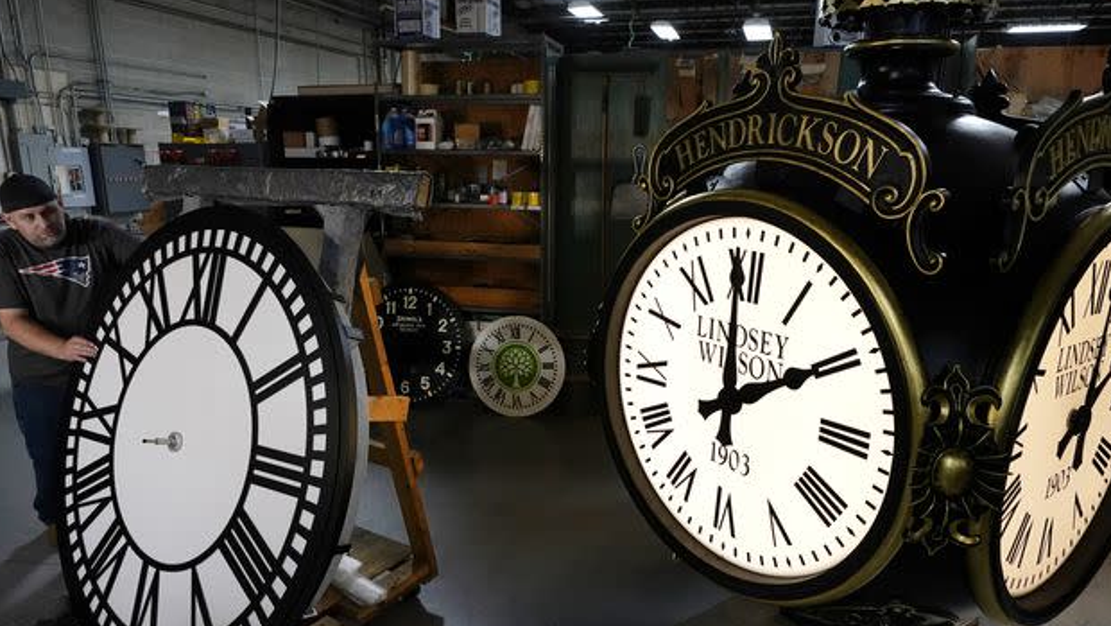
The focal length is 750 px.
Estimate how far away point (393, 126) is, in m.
4.789
